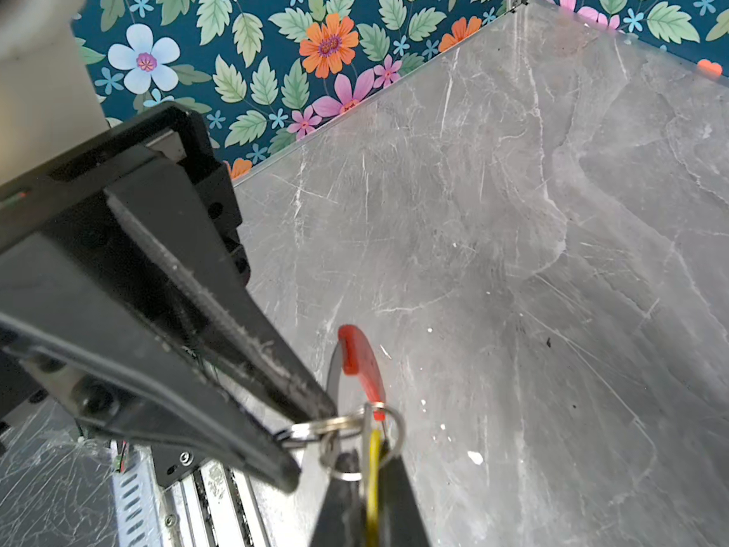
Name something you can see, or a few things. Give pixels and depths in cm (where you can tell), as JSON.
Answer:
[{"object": "yellow key", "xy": [372, 455], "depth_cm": 8.5}, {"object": "keyring", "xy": [354, 358]}]

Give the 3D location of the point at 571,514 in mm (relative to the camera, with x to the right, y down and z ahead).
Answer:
(161, 173, 351)

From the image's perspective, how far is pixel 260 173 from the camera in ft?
2.124

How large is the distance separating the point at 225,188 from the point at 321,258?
38.3 cm

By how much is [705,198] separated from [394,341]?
1.176 feet

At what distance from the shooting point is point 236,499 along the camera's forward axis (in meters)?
0.421

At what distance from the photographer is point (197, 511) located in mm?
422

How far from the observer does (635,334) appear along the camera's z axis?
1.318 feet

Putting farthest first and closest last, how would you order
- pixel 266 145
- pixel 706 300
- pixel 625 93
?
pixel 266 145, pixel 625 93, pixel 706 300

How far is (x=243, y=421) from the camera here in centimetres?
9.6

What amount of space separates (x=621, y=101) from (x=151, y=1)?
2.028 ft

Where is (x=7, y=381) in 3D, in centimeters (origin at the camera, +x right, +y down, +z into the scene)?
(-9.9, 2.8, 12.3)

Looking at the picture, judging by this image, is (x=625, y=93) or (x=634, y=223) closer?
(x=634, y=223)

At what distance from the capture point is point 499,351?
0.426 m

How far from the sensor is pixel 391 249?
51.7 centimetres

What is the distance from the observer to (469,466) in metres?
0.384

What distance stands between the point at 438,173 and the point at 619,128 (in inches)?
8.97

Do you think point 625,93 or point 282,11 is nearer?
point 625,93
